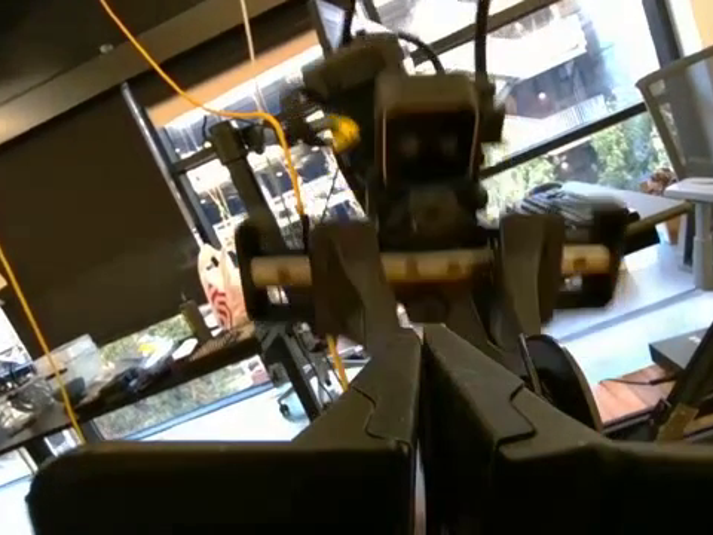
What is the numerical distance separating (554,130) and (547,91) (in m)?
0.245

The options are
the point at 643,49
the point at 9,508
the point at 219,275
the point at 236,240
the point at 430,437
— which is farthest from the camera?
the point at 9,508

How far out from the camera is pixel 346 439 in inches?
2.33

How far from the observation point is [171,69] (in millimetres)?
2955

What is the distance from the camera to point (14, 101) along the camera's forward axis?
302.2 centimetres

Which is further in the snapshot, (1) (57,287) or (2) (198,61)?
(1) (57,287)

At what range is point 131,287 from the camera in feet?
10.530

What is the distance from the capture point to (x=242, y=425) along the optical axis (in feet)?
10.211

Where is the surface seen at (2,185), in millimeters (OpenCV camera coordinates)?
(-2289, -532, 3125)

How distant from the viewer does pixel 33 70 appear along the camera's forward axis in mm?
2995

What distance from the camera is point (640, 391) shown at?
0.587 metres

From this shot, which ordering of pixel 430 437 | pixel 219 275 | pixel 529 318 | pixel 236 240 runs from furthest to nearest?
pixel 219 275
pixel 236 240
pixel 529 318
pixel 430 437

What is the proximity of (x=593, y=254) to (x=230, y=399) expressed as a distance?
352.2 centimetres

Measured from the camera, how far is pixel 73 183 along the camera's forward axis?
3.138 meters

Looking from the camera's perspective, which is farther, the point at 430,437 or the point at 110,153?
the point at 110,153

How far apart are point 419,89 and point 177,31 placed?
123.91 inches

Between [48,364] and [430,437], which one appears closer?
[430,437]

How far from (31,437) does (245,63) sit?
2.260m

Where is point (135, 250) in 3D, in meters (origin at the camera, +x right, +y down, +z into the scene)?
(-1.457, -0.112, 3.195)

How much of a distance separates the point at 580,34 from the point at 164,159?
275.5 cm

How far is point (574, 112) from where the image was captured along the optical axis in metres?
3.027

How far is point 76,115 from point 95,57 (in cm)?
38.4

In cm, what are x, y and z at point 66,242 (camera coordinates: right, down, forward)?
(-190.6, -16.0, 317.2)
